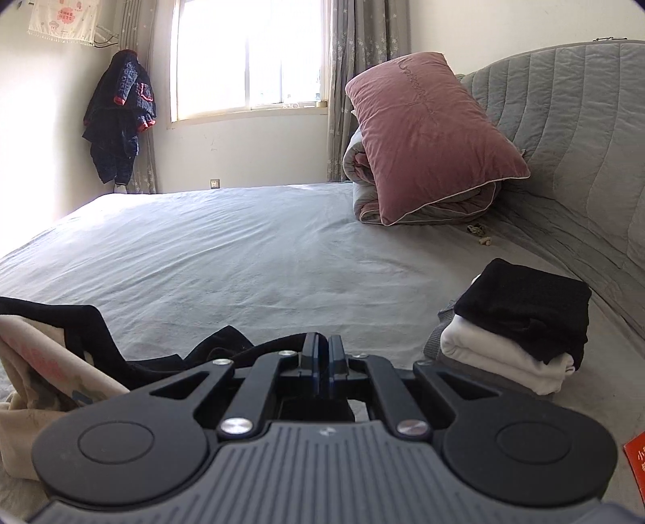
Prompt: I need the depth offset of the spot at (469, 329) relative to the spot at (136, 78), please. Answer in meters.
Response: -1.419 metres

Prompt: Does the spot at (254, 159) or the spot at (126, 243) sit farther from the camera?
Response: the spot at (254, 159)

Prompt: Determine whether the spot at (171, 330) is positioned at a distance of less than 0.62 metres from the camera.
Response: yes

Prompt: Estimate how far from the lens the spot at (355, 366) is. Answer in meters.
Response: 0.098 metres

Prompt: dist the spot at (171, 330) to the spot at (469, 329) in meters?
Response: 0.442 metres

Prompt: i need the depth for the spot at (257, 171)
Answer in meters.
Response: 2.422 metres

